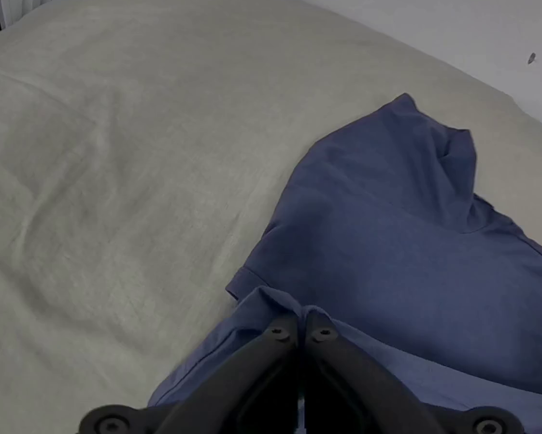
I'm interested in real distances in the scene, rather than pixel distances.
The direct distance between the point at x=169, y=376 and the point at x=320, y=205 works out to 17cm.
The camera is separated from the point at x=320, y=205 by 22cm.
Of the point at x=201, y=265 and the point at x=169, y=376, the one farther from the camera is the point at x=201, y=265.
